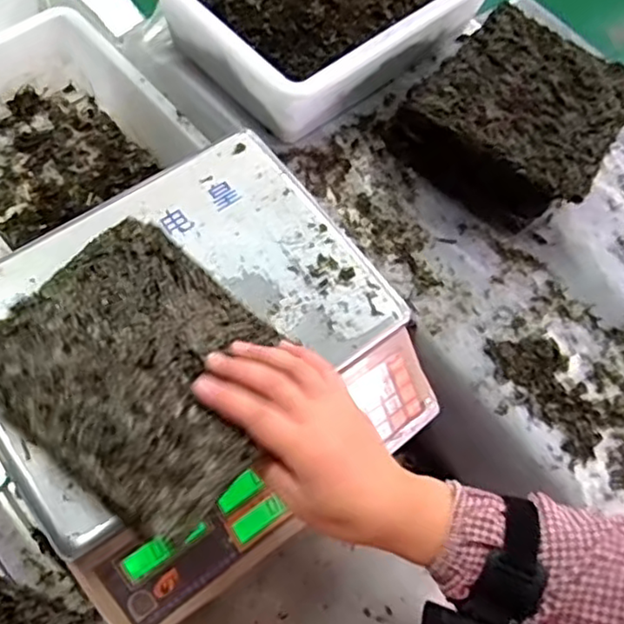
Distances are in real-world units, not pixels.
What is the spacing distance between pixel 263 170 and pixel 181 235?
97 mm

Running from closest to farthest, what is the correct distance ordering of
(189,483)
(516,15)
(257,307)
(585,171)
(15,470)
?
(189,483), (15,470), (257,307), (585,171), (516,15)

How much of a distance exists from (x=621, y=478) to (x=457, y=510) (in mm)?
295

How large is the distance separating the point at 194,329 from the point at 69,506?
0.494 feet

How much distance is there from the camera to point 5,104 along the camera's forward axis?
858mm

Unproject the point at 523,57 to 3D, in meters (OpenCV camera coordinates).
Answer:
(0.215, -0.261, 0.705)

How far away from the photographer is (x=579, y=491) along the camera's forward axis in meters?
0.627

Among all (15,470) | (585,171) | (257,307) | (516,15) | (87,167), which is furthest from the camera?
(87,167)

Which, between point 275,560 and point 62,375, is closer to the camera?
point 62,375

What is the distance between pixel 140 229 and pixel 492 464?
415 mm

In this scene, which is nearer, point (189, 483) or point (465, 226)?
point (189, 483)

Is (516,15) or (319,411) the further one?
(516,15)

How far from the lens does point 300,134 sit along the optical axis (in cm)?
71.9

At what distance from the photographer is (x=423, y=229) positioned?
2.333 feet

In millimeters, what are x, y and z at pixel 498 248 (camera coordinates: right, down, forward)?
(194, -67, 719)

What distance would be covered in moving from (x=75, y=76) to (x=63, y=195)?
0.626 ft

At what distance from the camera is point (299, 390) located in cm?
42.7

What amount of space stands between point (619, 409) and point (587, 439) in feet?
0.155

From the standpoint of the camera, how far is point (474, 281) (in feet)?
2.280

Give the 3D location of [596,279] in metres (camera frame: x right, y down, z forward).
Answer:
(0.292, -0.033, 0.716)

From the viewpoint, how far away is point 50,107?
88.4 cm

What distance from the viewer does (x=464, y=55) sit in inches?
27.61

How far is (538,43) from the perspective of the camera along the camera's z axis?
716 mm
